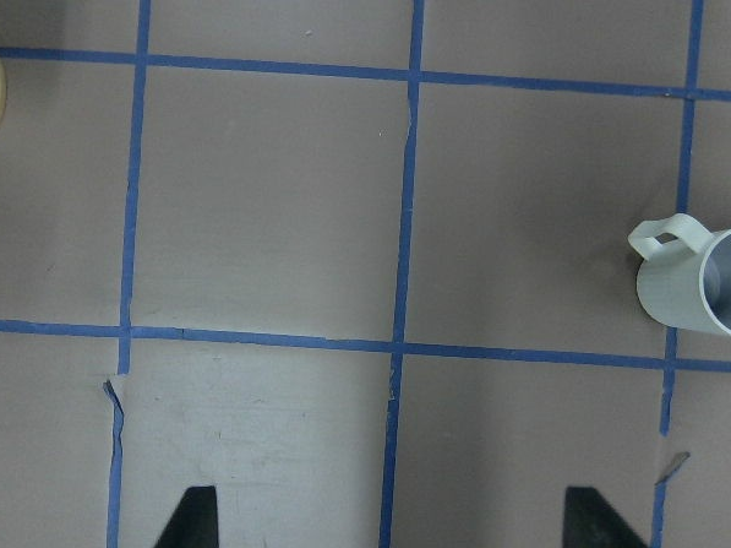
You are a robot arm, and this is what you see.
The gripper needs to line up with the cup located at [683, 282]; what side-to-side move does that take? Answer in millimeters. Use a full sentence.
The lateral move that lines the hand up with the cup located at [683, 282] is 246 millimeters to the right.
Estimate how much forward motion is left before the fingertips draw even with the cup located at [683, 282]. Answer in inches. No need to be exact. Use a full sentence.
Ignoring sideways offset, the cup located at [683, 282] is ahead of the fingertips along the gripper's pointing direction by 11 inches.
